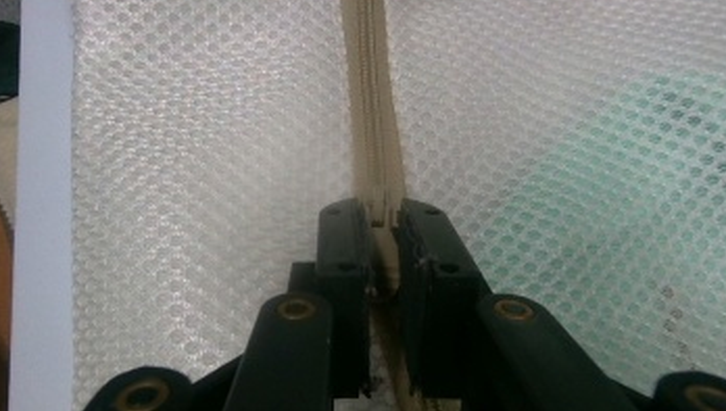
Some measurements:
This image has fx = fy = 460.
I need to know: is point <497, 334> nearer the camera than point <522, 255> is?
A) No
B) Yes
B
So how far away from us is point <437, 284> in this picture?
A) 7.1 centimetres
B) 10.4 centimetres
A
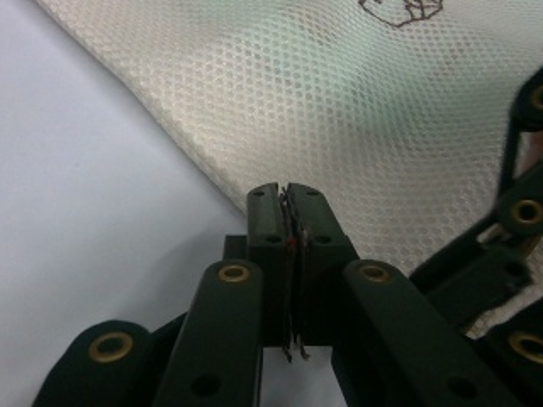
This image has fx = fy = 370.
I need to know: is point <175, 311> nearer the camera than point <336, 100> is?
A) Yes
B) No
A
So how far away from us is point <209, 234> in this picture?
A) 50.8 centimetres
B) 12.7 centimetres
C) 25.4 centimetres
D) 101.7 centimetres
B
